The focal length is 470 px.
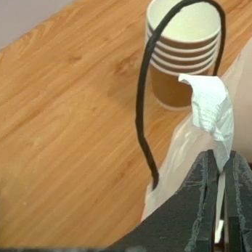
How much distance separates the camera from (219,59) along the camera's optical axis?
2.090ft

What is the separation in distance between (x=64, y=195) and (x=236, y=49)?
329 millimetres

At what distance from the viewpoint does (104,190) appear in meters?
0.58

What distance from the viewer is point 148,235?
0.09 meters

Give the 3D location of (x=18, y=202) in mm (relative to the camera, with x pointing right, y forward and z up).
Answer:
(-117, 575, -87)

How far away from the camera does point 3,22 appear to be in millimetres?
682

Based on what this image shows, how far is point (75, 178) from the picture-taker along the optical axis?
58.8 centimetres

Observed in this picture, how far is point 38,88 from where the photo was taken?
66.8cm

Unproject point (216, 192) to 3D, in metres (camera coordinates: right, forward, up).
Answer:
(0.022, 0.114, -0.016)

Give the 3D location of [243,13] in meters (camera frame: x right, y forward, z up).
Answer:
(0.192, 0.744, 0.184)

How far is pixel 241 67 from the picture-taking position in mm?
362

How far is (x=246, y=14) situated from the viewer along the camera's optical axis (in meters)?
0.74

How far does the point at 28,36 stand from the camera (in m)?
0.72
